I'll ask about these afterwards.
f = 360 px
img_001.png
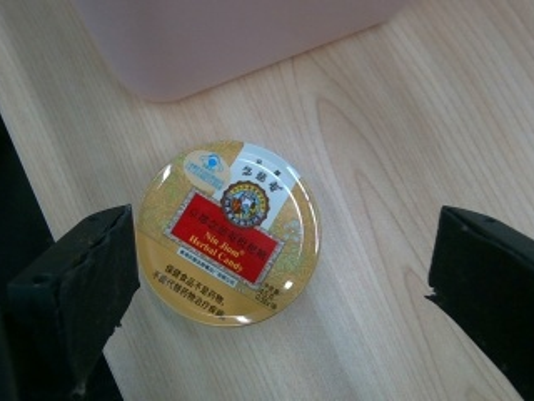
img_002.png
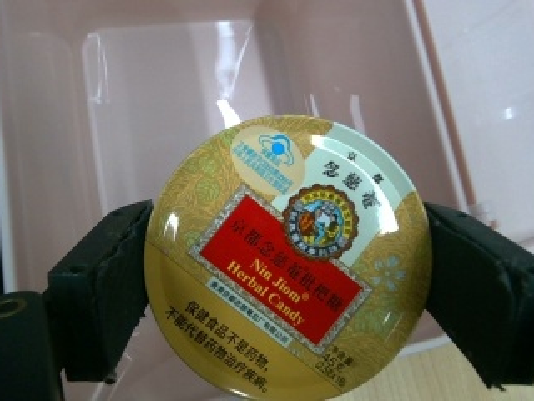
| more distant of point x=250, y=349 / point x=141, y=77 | point x=141, y=77 |
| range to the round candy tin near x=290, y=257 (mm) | 81 |
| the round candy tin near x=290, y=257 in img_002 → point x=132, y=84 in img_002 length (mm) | 204 |
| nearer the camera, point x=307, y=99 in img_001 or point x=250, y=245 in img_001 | point x=250, y=245 in img_001 |
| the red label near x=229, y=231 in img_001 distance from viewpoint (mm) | 135 |
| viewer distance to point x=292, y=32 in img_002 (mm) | 262 |
